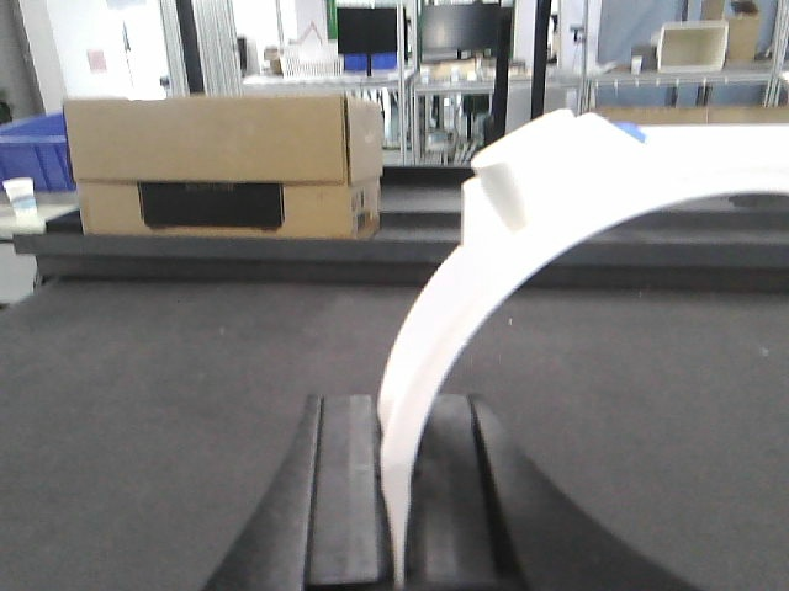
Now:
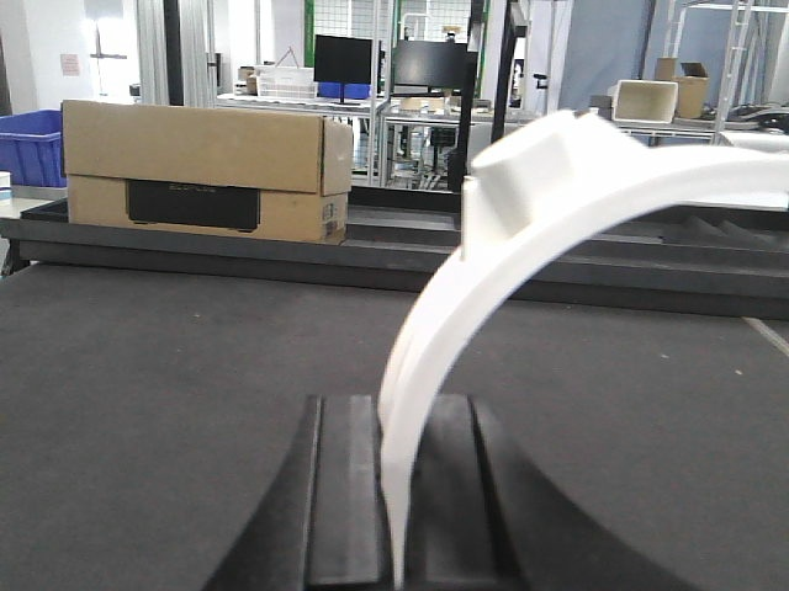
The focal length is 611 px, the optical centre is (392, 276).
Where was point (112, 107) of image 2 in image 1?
[117, 105]
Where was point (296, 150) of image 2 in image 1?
[318, 137]
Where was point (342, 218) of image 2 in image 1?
[374, 206]
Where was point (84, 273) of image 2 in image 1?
[104, 287]
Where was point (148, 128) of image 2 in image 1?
[156, 125]
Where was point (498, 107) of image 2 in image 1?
[537, 65]
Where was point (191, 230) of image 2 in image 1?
[212, 233]
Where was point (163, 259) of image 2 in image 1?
[185, 265]
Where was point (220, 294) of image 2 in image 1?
[246, 302]
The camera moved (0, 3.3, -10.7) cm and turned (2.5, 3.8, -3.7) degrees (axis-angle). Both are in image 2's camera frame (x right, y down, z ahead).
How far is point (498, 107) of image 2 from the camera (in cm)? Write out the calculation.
Match in image 1: (537, 65)
Lens distortion: small
Corrected for the turn = (537, 65) rotated by (-2.5, -3.8, 3.7) degrees = (505, 105)
Shift in x = 505 - 498 = 7 px, too small to triangulate
Depth ≈ 189.5 cm
